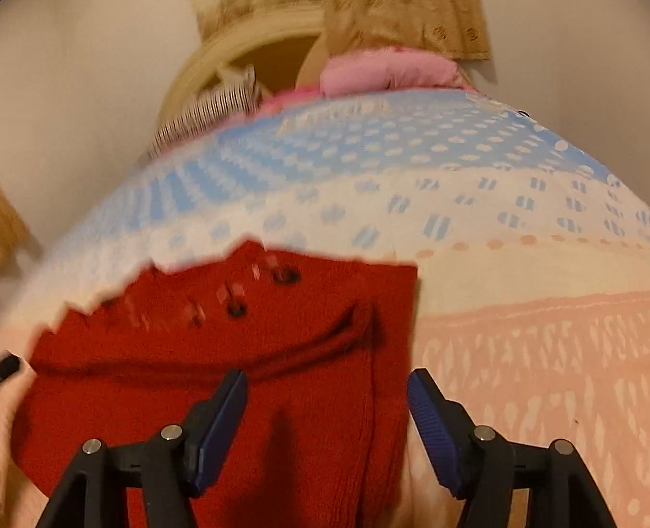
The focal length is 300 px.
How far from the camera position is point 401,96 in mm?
804

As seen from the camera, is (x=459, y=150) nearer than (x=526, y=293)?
No

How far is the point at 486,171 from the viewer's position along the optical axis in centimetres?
32.6

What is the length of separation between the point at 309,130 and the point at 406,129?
23.6 cm

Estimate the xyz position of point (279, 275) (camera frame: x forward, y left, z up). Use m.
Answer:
(0.253, 0.039, -0.009)

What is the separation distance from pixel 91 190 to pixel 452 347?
2.274 metres

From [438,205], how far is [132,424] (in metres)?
0.335

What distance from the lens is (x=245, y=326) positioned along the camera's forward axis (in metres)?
0.208

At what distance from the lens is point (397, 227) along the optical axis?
273mm

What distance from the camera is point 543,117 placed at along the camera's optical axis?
1.235 meters

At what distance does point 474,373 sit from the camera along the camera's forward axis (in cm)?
15.1

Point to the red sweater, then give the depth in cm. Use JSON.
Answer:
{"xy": [207, 349], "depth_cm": 19.5}

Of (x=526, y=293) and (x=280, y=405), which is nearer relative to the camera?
(x=280, y=405)

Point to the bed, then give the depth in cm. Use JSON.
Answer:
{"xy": [562, 349], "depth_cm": 13.8}

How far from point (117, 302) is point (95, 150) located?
212.3 cm

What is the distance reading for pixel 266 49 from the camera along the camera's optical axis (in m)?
1.248

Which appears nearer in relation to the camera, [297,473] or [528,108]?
[297,473]

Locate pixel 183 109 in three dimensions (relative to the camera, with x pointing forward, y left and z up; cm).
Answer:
(129.4, 74.4, 85.1)

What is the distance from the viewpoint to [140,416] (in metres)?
0.159
